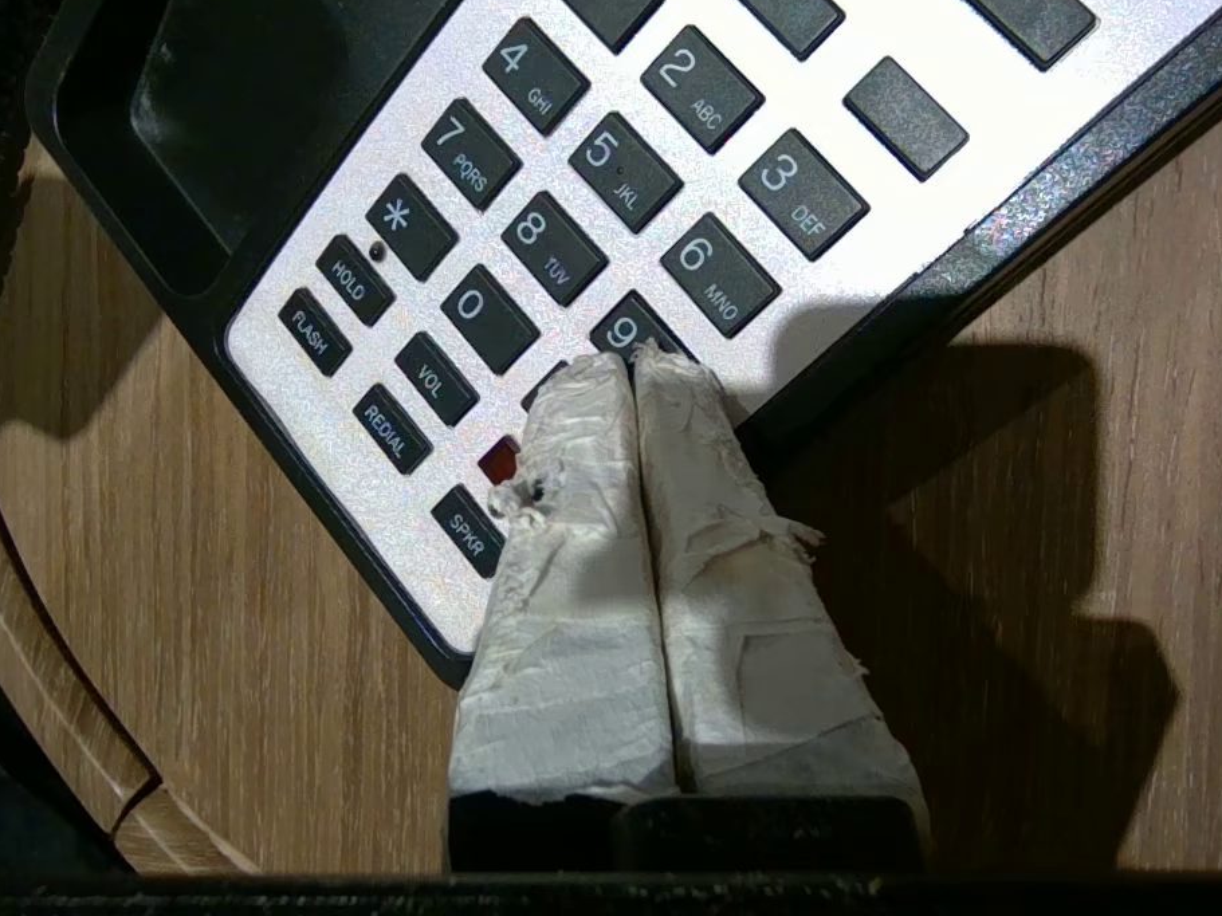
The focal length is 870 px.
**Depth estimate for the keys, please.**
0.124 metres

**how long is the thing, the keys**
0.014 metres

